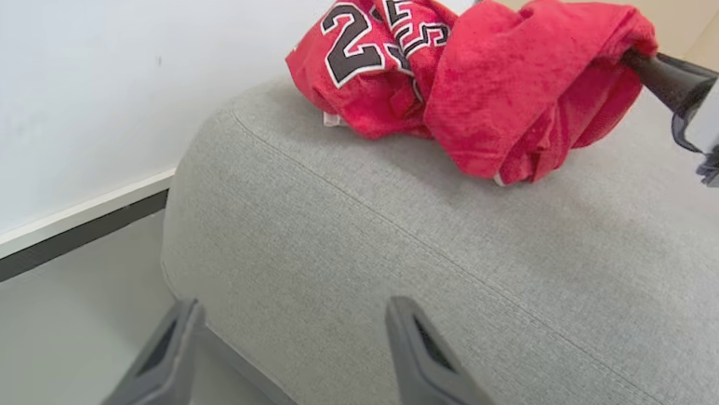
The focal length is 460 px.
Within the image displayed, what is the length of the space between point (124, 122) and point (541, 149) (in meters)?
0.506

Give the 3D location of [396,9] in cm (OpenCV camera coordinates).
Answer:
(2.7, -15.1, 39.4)

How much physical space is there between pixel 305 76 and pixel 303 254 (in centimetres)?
14.8

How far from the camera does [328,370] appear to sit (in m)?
0.390

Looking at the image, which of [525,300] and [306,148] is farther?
[306,148]

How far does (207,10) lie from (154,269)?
371 mm

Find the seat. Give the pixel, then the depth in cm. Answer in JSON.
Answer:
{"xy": [525, 312], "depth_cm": 33.6}

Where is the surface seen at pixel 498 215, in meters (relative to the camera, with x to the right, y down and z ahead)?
(0.108, 0.012, 0.382)

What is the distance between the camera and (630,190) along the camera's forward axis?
1.545ft

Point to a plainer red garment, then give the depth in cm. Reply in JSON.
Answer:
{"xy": [525, 78], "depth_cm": 35.4}

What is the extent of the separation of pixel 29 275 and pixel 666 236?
28.32 inches

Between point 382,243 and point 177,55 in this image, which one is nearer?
point 382,243

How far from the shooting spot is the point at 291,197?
1.239 ft

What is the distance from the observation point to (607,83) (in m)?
0.394

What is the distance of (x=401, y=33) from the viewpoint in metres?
0.387

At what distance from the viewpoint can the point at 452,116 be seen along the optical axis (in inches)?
14.39

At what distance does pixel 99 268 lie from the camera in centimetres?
59.8

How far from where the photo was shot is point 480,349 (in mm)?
333
